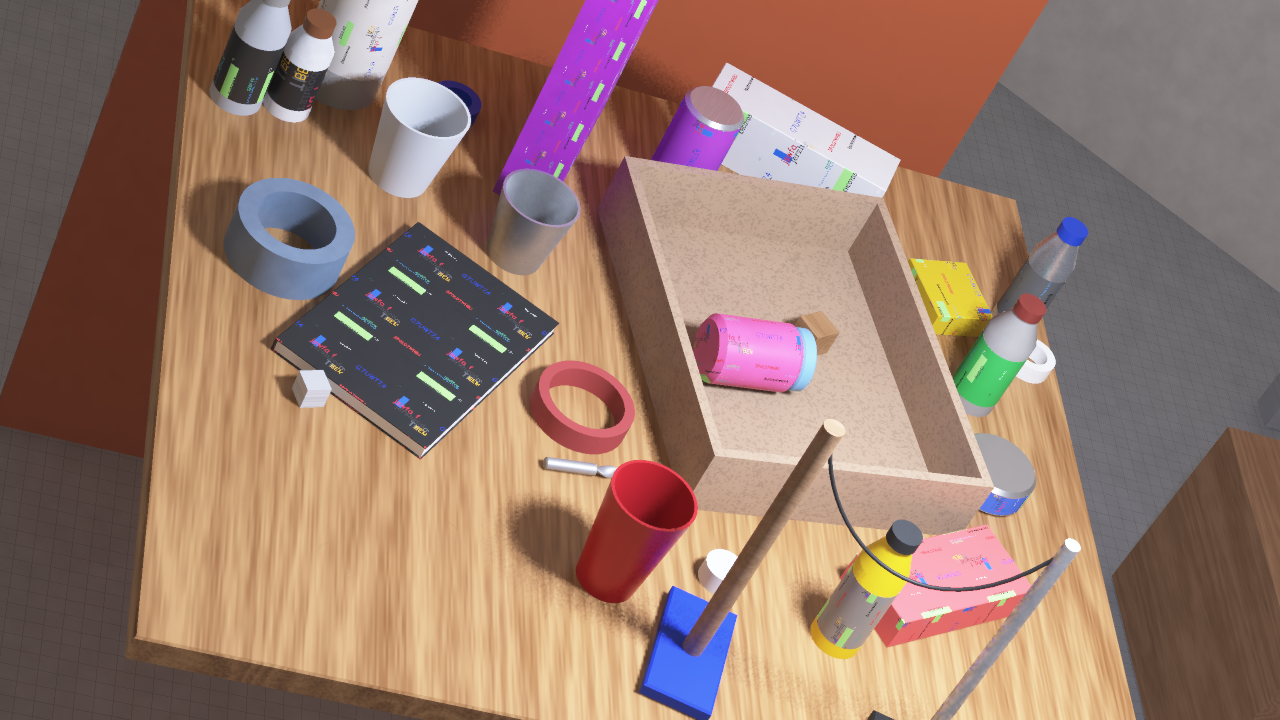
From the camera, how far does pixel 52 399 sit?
359.8 centimetres

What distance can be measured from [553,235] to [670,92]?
653mm

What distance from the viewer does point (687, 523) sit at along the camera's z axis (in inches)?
94.84

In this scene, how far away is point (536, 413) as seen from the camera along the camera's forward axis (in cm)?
259.4

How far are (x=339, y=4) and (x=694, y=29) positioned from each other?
0.622 meters

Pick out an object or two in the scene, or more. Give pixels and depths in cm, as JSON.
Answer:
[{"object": "box", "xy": [952, 568], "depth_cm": 262.4}, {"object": "book", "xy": [416, 338], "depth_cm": 258.8}]

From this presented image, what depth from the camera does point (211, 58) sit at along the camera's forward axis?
2.778m

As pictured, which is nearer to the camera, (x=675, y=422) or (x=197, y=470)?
(x=197, y=470)

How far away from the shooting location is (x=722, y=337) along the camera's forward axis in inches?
105.67

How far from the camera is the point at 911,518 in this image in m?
2.679

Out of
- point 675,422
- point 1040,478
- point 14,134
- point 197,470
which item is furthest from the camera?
point 14,134

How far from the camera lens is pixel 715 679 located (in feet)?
7.990

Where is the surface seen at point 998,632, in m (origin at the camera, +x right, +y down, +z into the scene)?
(0.303, 0.230, 2.362)

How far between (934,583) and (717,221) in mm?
495

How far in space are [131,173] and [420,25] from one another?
41.1 centimetres

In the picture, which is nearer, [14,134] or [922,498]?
[922,498]

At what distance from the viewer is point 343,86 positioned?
9.127 feet

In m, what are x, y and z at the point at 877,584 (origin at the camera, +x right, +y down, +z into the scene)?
(0.210, 0.198, 2.469)
